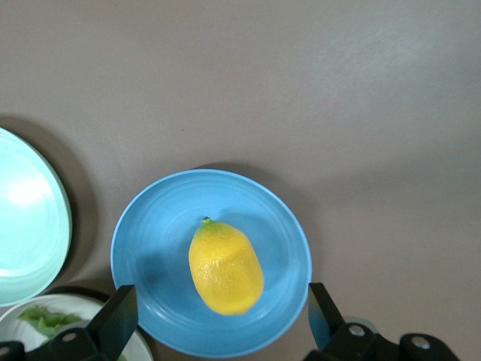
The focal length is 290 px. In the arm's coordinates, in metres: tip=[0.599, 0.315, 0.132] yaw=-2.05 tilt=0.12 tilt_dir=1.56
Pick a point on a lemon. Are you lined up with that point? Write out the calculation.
Lemon: pixel (226, 271)
Spot straight below the gripper: (239, 234)
Error right in the image ≈ -0.007 m
Error up in the image ≈ -0.023 m
Image right, in the arm's axes = (cos(yaw), sin(yaw)) = (cos(-2.05), sin(-2.05)) = (-0.461, -0.887)
Image up, in the arm's axes = (-sin(yaw), cos(yaw)) = (0.887, -0.461)
Move = error right × image right + error up × image up = -0.007 × (-0.461, -0.887) + (-0.023) × (0.887, -0.461) = (-0.017, 0.017) m
Target = tip + move = (0.599, 0.315) + (-0.017, 0.017) = (0.582, 0.332) m
Length of the move = √((-0.017)² + 0.017²) = 0.024 m
Lined up (within 0.02 m)? 0.024 ≥ 0.02, so no
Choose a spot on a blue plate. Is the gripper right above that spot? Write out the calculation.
Blue plate: pixel (158, 226)
Spot straight below the gripper: (239, 234)
Error right in the image ≈ -0.082 m
Error up in the image ≈ -0.003 m
Image right, in the arm's axes = (cos(yaw), sin(yaw)) = (cos(-2.05), sin(-2.05)) = (-0.461, -0.887)
Image up, in the arm's axes = (-sin(yaw), cos(yaw)) = (0.887, -0.461)
Move = error right × image right + error up × image up = -0.082 × (-0.461, -0.887) + (-0.003) × (0.887, -0.461) = (0.035, 0.074) m
Target = tip + move = (0.599, 0.315) + (0.035, 0.074) = (0.634, 0.389) m
Length of the move = √(0.035² + 0.074²) = 0.082 m
Lined up (within 0.02 m)? 0.082 ≥ 0.02, so no
